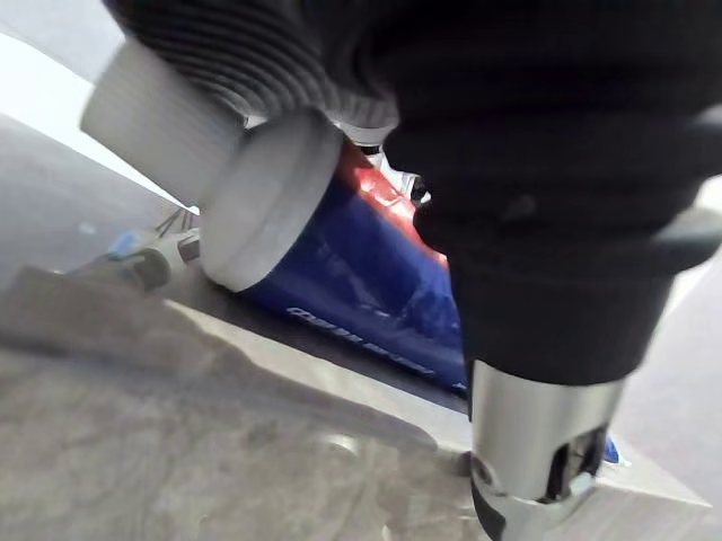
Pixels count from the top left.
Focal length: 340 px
Query: Of the spot at pixel (334, 325) and the spot at pixel (536, 489), which has the smaller depth?
A) the spot at pixel (536, 489) B) the spot at pixel (334, 325)
Result: A
Query: Of the spot at pixel (424, 339) and the spot at pixel (271, 107), which has the smaller depth?
A) the spot at pixel (424, 339) B) the spot at pixel (271, 107)
Result: B
Query: how far away is the spot at pixel (318, 171) from the camera in this shot
A) 4.5 centimetres B) 1.8 centimetres C) 7.0 centimetres D) 2.9 centimetres
Result: C
Query: So how far is the spot at pixel (339, 387) from the spot at pixel (318, 171)?
A) 4.6 centimetres B) 9.5 centimetres
Result: A
Query: What's the z-distance of the spot at pixel (339, 387) from the camera?
A) 2.4 centimetres B) 7.5 centimetres C) 13.1 centimetres D) 4.3 centimetres
Result: B
Query: The spot at pixel (508, 438) is how far from the camera?
A) 12.1 centimetres B) 3.2 centimetres C) 6.2 centimetres D) 1.7 centimetres
Result: C
